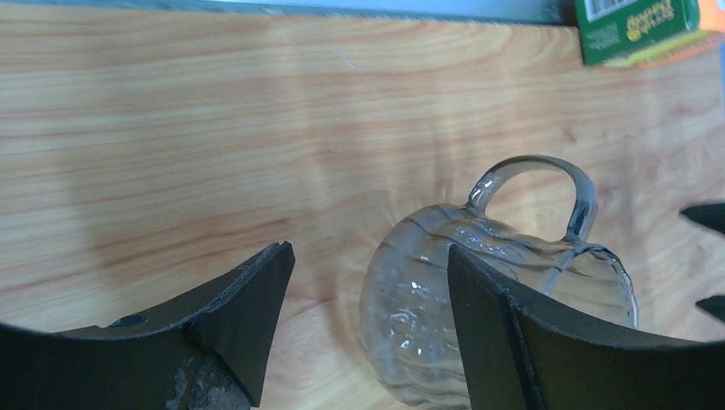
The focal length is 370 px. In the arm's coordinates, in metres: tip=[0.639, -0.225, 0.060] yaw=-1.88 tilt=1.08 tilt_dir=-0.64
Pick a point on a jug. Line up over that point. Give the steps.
Jug: at (569, 268)
Spot straight below the gripper: (323, 249)
Gap right in the picture: about 0.076 m
Gap up in the picture: about -0.005 m
Picture right, in the arm's axes = (cos(yaw), sin(yaw)) = (cos(-1.88), sin(-1.88)) = (-0.304, -0.953)
Picture up, in the arm's axes = (-sin(yaw), cos(yaw)) = (0.953, -0.304)
Move = gap right * picture right + gap up * picture up = 0.076 * (-0.304, -0.953) + (-0.005) * (0.953, -0.304) = (-0.028, -0.071) m
New position = tip + move = (0.639, -0.225) + (-0.028, -0.071) = (0.611, -0.296) m
Length of the move = sqrt((-0.028)^2 + (-0.071)^2) = 0.076 m
Lined up already (within 0.02 m)? 0.076 >= 0.02, so no
